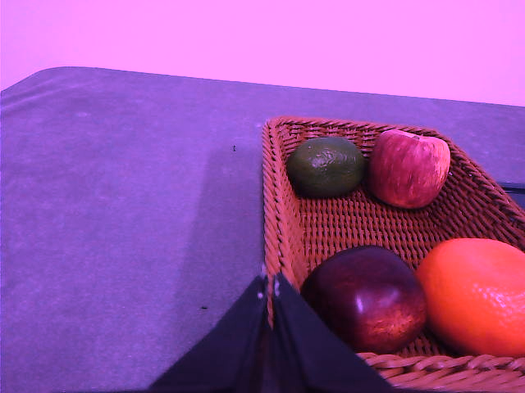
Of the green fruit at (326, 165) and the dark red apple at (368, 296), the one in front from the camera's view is the dark red apple.
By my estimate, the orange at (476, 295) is 0.205 m from the camera.
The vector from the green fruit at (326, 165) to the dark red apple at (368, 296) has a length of 0.165 m.
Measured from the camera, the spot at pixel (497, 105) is 0.745 m away.
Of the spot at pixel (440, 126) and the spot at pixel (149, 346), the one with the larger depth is the spot at pixel (440, 126).
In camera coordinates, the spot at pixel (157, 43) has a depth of 0.660 m.
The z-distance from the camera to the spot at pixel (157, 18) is 0.638 m.
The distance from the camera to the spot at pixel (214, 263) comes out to 0.293 m.
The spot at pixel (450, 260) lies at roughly 0.225 m from the camera.
